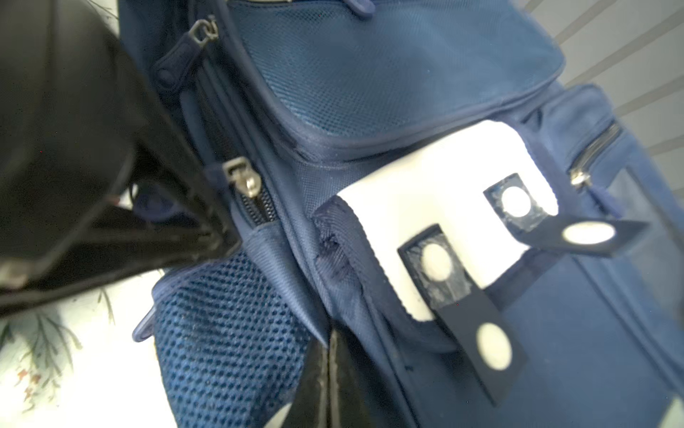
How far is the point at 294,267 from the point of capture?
3.51 inches

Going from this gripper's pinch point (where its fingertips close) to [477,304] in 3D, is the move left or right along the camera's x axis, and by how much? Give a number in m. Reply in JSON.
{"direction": "right", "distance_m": 0.054}

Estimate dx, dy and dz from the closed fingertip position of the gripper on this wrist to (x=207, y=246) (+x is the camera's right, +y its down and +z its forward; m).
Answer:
(-0.051, -0.035, 0.007)

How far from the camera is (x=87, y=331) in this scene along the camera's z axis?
0.131m

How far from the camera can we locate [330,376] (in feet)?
0.234

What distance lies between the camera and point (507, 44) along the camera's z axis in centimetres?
14.8

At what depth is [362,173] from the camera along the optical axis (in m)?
0.100

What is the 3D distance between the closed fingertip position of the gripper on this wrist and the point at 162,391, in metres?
0.110

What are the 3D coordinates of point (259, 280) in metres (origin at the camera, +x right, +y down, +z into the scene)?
(-0.028, 0.027, 0.096)

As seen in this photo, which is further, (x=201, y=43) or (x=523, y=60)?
(x=523, y=60)

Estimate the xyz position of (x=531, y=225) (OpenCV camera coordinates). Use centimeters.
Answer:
(8.7, 0.7, 10.3)

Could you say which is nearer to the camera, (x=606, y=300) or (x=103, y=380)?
(x=606, y=300)

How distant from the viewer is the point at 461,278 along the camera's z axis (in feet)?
0.292

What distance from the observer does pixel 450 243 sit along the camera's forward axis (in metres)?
0.095

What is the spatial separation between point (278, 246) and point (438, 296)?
60mm

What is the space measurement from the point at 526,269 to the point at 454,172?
4.7cm

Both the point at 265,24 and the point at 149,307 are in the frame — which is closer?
the point at 265,24

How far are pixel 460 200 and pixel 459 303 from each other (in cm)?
4.1

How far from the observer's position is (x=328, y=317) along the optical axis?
8.7cm

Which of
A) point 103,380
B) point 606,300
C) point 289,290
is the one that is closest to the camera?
point 289,290

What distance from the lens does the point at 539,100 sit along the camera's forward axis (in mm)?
152

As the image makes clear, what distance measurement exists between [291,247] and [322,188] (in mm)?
25

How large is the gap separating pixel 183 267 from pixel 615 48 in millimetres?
480

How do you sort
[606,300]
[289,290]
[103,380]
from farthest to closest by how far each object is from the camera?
[103,380]
[606,300]
[289,290]

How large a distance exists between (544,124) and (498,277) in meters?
0.110

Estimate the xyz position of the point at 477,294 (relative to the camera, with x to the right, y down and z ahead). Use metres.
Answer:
(0.054, 0.029, 0.087)

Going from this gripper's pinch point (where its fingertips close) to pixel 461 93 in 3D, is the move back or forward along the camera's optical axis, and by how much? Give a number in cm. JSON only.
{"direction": "forward", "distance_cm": 2.5}
